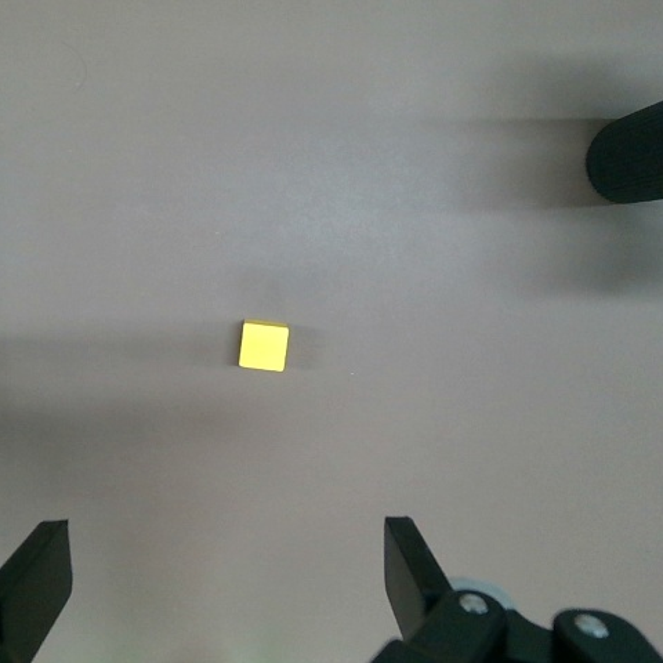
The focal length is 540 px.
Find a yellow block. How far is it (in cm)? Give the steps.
Location: (264, 339)
Endpoints: (261, 369), (266, 323)
Apparent span = √((266 - 261)² + (369 - 323)²) = 46 px
Real span ≈ 5.2 cm
Depth = focal length × real span / apparent span = 540 × 5.2 / 46 = 61.0 cm
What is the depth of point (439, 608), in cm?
10.7
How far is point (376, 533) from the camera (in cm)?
67.1
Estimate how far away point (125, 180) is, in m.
0.612
